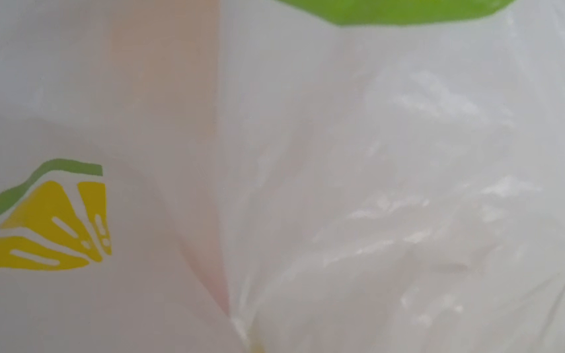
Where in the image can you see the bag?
(402, 172)

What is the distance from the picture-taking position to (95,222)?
0.650 ft

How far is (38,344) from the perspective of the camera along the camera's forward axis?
0.576ft

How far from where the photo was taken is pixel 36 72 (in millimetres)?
217

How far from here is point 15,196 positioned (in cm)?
19.3

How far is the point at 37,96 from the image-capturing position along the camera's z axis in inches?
8.38

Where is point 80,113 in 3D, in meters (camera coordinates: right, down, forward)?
(-0.093, -0.026, 0.215)

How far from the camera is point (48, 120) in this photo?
210 mm

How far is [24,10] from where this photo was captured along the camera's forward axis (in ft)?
0.740

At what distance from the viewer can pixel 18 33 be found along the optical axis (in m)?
0.221
